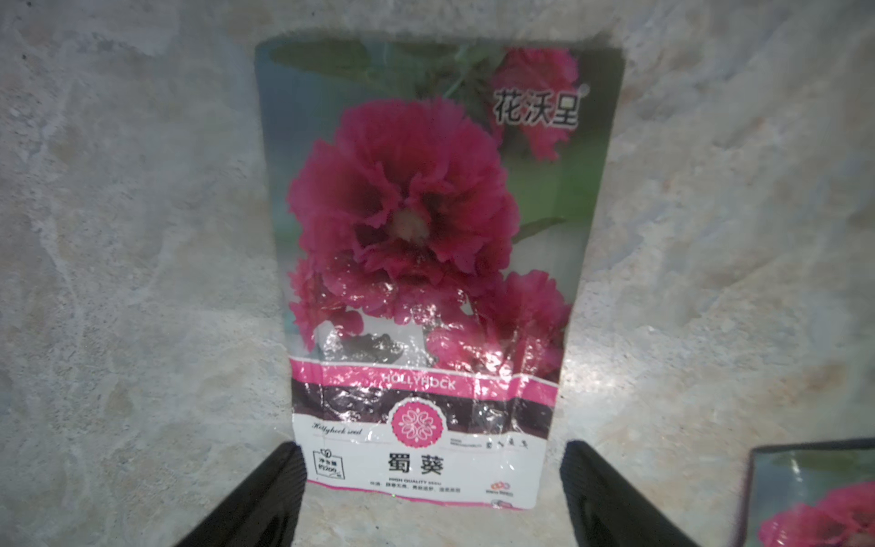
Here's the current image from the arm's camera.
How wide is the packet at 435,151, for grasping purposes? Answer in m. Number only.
0.116

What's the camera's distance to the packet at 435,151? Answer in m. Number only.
0.104

